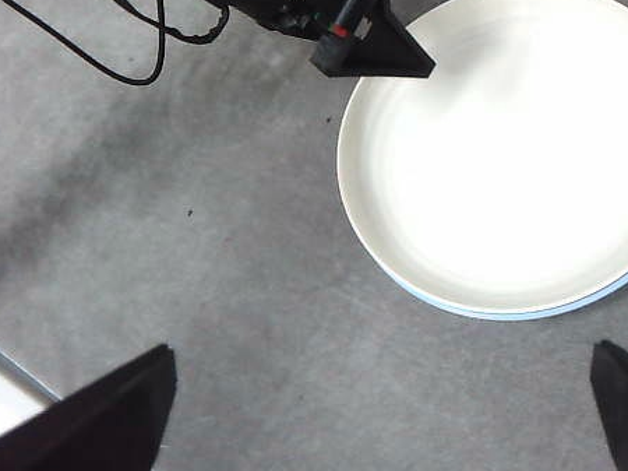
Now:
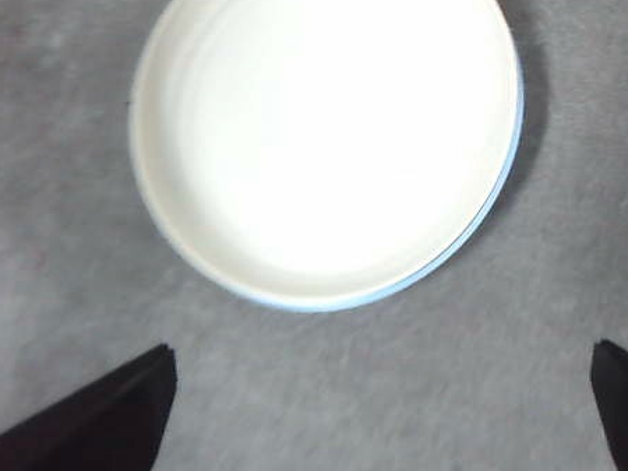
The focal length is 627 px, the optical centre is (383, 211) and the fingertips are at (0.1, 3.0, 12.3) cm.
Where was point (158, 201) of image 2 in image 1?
[346, 200]
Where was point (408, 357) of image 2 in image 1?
[548, 382]
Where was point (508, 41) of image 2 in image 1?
out of view
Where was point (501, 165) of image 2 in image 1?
out of view
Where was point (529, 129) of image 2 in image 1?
out of view
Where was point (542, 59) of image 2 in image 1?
out of view
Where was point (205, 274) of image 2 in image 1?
[376, 268]
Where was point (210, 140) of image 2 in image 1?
[397, 159]
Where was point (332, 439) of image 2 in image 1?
[465, 441]
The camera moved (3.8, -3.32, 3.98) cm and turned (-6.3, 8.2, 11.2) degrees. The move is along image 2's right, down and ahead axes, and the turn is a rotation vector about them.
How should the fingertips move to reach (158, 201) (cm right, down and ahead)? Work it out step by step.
Match in image 1: (346, 200)
Lens distortion: small
Corrected for the turn = (346, 200) rotated by (6.3, -8.2, -11.2) degrees = (246, 147)
Parallax in x = 246 − 158 = 88 px
Pixels from centre = 246 − 383 = -137 px
Depth = (focal length × move right − pixels from centre × move ahead) ÷ parallax = (627 × 3.8 − (-137) × 3.98) ÷ 88 = (2382.6 − (-545.26)) ÷ 88 = 2927.86 ÷ 88 = 33.3 cm
Right of the camera = (x − centre x) × depth ÷ focal length = (158 − 383) × 33.3 ÷ 627 = -11.9 cm
Down from the camera = (y − centre y) × depth ÷ focal length = (201 − 211) × 33.3 ÷ 627 = -0.5 cm
From the fingertips = (right, down, depth) − fingertips = (-11.9, -0.5, 33.3) − (0.1, 3.0, 12.3) = (-12.0, -3.5, 21.0) cm
If I closed now, would that point be between the fingertips? no
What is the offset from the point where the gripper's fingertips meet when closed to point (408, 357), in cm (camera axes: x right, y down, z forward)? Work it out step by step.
Match in image 1: (548, 382)
Lens distortion: small
Corrected for the turn = (548, 382) rotated by (6.3, -8.2, -11.2) degrees = (475, 282)
Parallax in y = 282 − 357 = -75 px
Pixels from centre = 282 − 211 = 71 px
Depth = (focal length × move down − pixels from centre × move ahead) ÷ parallax = (627 × (-3.32) − 71 × 3.98) ÷ (-75) = (-2081.64 − 282.58) ÷ (-75) = -2364.22 ÷ (-75) = 31.5 cm
Right of the camera = (x − centre x) × depth ÷ focal length = (408 − 383) × 31.5 ÷ 627 = 1.3 cm
Down from the camera = (y − centre y) × depth ÷ focal length = (357 − 211) × 31.5 ÷ 627 = 7.3 cm
From the fingertips = (right, down, depth) − fingertips = (1.3, 7.3, 31.5) − (0.1, 3.0, 12.3) = (1.2, 4.3, 19.2) cm
If I closed now, would that point be between the fingertips? no
